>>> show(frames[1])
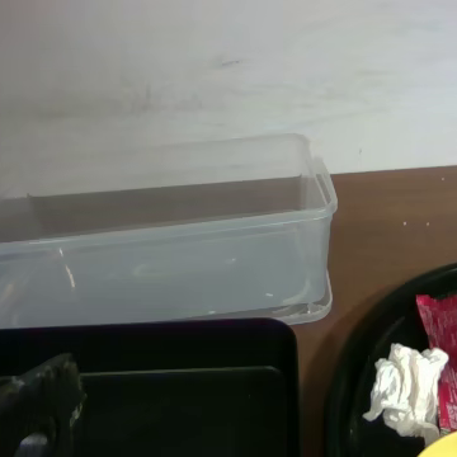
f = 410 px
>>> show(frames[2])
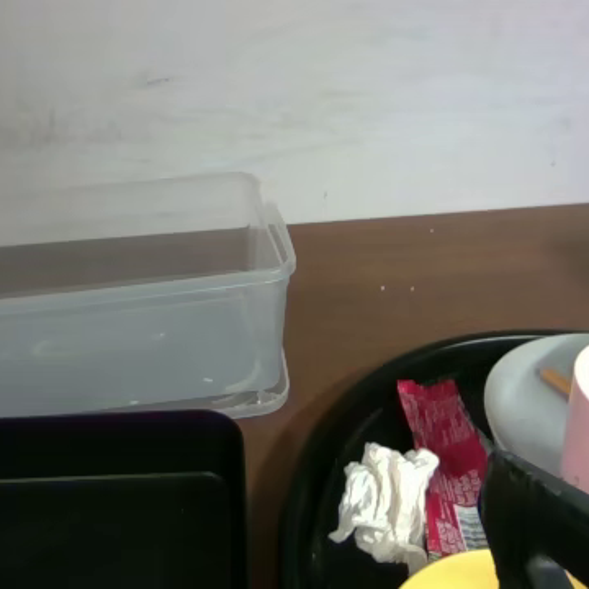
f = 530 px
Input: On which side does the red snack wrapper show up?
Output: right
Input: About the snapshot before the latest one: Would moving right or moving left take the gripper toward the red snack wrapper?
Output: right
